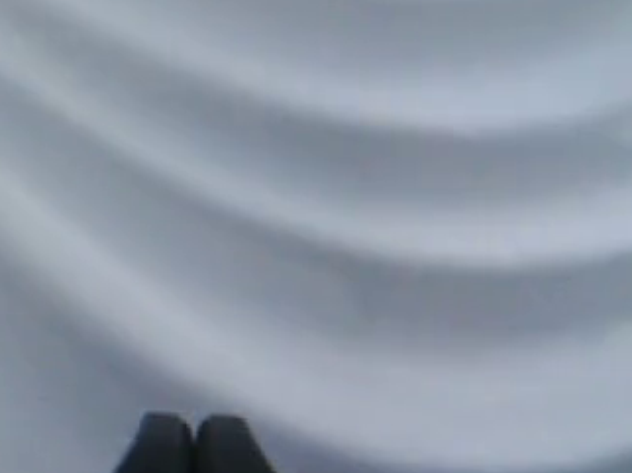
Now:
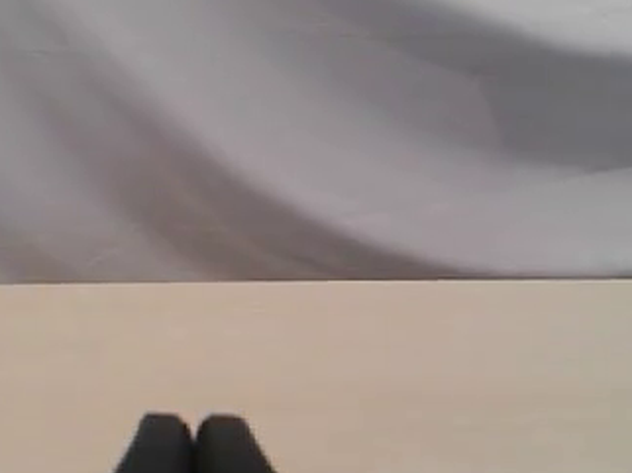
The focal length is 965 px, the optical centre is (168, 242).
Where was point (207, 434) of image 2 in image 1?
on the gripper
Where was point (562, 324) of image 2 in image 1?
out of view
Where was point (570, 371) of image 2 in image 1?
out of view
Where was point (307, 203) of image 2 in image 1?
out of view
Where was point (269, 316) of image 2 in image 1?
out of view
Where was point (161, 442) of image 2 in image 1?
on the gripper
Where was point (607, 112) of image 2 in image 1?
out of view
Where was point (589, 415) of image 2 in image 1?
out of view
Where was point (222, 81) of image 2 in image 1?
out of view
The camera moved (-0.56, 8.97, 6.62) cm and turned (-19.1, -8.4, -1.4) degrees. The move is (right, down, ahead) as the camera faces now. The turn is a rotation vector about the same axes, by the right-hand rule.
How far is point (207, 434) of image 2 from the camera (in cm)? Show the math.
Same point in image 1: it moves with the camera, so can't triangulate
Estimated depth ≈ 11.1 cm
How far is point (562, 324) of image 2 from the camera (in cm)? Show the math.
Same point in image 1: out of view, so can't triangulate
Estimated depth ≈ 65.5 cm
